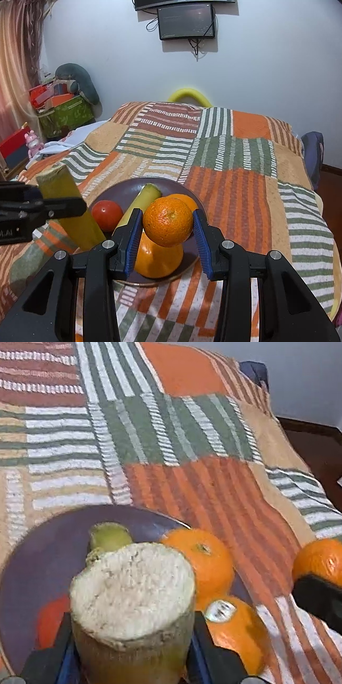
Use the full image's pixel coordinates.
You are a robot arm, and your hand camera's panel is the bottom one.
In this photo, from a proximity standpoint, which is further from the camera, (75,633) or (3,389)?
(3,389)

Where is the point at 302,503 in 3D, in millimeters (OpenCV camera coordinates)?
(166, -14, 408)

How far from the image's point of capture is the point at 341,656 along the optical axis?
26.6 centimetres

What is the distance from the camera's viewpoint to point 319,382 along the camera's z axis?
1.744m

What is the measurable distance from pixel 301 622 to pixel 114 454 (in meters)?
0.256

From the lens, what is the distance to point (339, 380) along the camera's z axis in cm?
177.2

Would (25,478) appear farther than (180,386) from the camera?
No

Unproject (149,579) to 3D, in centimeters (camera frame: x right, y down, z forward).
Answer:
(-0.5, 1.7, 8.7)

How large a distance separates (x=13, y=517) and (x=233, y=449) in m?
0.269

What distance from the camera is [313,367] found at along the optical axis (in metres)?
1.636

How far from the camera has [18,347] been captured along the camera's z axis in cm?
41.6

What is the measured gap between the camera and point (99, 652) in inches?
3.08

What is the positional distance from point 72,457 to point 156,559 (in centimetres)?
27.7

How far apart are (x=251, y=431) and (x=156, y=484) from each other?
0.638 ft

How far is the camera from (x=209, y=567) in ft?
0.773

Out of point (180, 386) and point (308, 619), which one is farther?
point (180, 386)

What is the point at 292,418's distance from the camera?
1914mm

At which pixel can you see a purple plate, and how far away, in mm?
(35, 577), 219 mm
